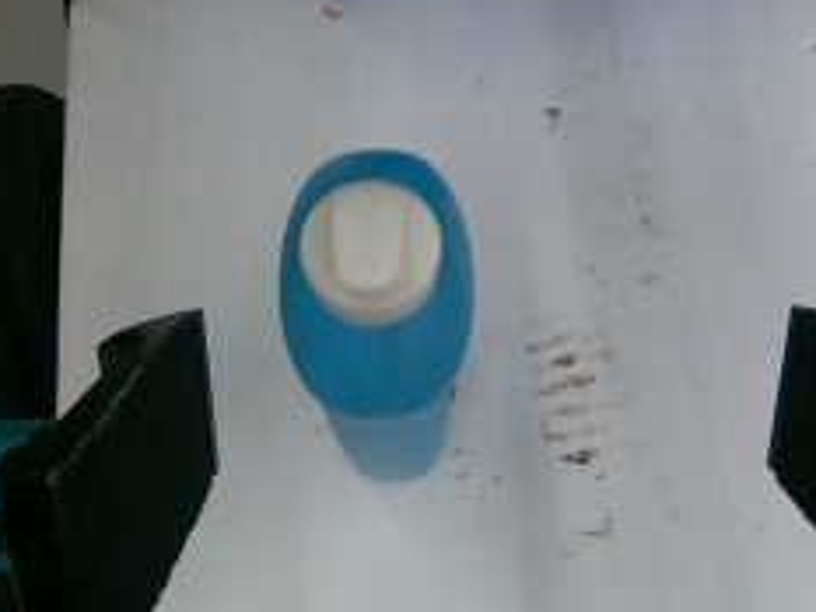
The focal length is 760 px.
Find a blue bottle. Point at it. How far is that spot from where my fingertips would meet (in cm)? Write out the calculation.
Where the fingertips would meet: at (472, 351), depth ≈ 11.2 cm
Blue bottle: at (372, 264), depth ≈ 17.1 cm
Forward = object depth - fingertip depth = 17.1 - 11.2 = 5.9 cm
Right of the fingertips ≈ -1.8 cm
Down from the fingertips ≈ -1.6 cm
Total distance = √(forward² + right² + down²) = √(5.9² + (-1.8)² + (-1.6)²) = 6.4 cm
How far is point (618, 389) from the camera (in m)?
0.359
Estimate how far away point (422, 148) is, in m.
0.397
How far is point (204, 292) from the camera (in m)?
0.374
